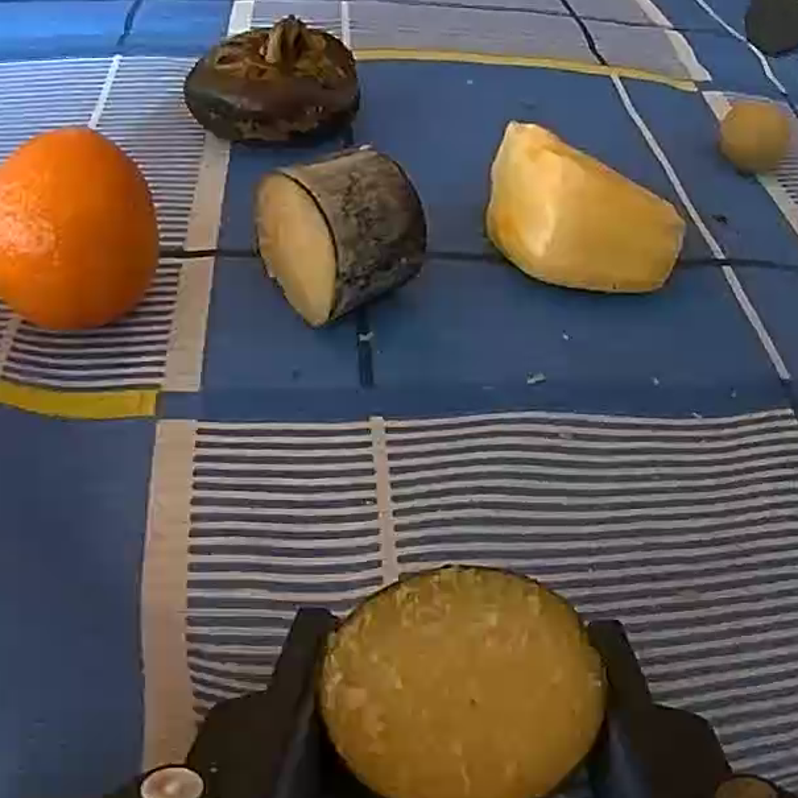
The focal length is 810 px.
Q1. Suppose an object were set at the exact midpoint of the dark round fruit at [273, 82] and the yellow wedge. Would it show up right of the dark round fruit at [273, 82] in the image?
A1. Yes.

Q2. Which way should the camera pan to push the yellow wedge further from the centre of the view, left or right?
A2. Left.

